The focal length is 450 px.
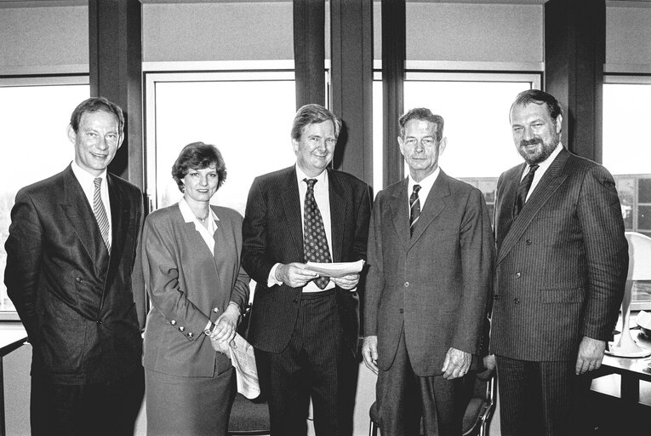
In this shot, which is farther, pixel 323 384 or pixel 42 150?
pixel 42 150

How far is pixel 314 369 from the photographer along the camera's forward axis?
208 cm

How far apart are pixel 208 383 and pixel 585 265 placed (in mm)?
1765

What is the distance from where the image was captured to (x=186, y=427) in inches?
83.3

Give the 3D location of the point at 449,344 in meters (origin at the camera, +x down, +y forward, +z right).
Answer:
(0.54, 1.91, 0.53)

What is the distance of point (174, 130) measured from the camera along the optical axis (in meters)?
3.49

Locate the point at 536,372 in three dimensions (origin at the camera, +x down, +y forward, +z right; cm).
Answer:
(67, 196, 92)

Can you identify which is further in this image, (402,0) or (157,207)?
(157,207)

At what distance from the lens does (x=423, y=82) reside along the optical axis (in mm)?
3617

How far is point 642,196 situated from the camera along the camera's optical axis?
381 cm

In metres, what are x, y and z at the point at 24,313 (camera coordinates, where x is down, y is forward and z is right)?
(0.39, 1.82, -1.22)

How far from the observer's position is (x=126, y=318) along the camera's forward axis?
6.50 ft

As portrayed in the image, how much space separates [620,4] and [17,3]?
4.67m

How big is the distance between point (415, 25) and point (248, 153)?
1.64 m

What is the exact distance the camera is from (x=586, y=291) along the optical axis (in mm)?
1883

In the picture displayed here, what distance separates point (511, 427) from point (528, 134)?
4.28ft

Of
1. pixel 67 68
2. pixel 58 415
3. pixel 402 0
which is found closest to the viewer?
pixel 58 415

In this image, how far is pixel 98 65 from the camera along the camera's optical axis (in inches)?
109

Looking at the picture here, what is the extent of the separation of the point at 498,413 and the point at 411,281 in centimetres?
178

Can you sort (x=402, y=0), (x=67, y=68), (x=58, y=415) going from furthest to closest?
1. (x=67, y=68)
2. (x=402, y=0)
3. (x=58, y=415)

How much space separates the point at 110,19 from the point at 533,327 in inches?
116

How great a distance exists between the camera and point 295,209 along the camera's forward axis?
7.06 ft

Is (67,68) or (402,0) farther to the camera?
(67,68)
